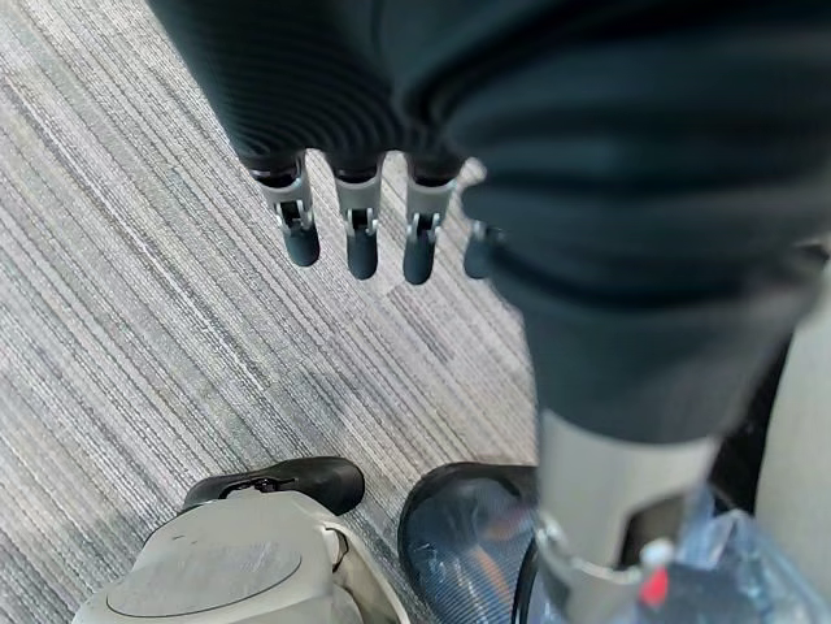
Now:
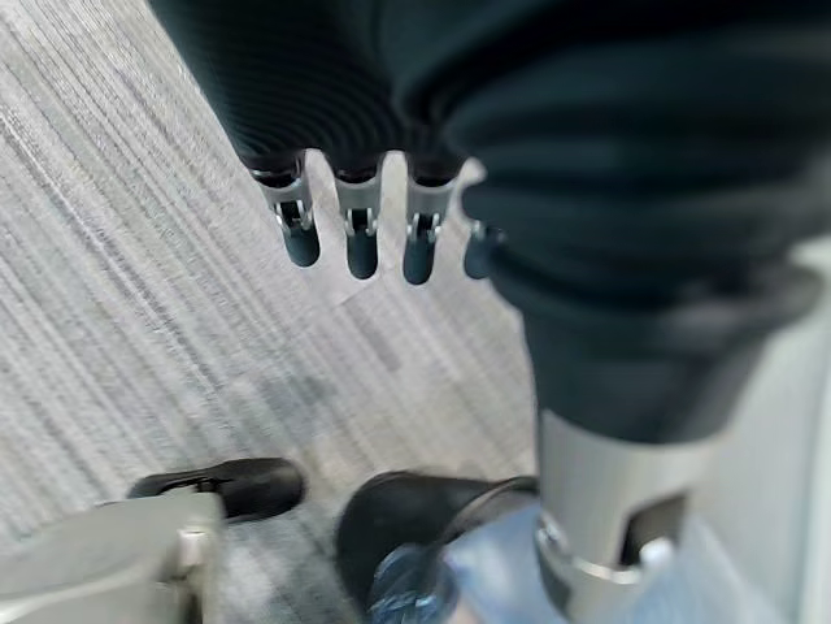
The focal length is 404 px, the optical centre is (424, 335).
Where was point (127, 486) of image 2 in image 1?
[187, 489]
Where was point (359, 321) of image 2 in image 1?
[406, 310]
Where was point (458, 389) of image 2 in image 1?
[516, 379]
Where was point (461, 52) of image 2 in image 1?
on the gripper
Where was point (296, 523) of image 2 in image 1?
[359, 522]
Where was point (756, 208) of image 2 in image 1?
on the gripper
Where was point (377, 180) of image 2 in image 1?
on the gripper
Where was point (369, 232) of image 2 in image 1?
on the gripper
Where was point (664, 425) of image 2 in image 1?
on the gripper
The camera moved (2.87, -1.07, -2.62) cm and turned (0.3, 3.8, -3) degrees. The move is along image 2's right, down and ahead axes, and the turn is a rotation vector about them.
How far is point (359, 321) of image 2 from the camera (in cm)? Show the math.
Match in image 1: (406, 310)
Lens distortion: small
With the camera's turn undone = (406, 310) rotated by (-0.3, -3.8, 3) degrees = (380, 310)
Shift in x = 380 - 359 = 21 px
Pixels from centre = 380 - 424 = -44 px
Depth = (focal length * move right - pixels from centre * move ahead) / shift = (404 * 2.87 - (-44) * (-2.62)) / 21 = (1159.48 - 115.28) / 21 = 1044.2 / 21 = 49.7 cm
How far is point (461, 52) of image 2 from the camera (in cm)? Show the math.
Match in image 1: it moves with the camera, so can't triangulate
Estimated depth ≈ 5.1 cm
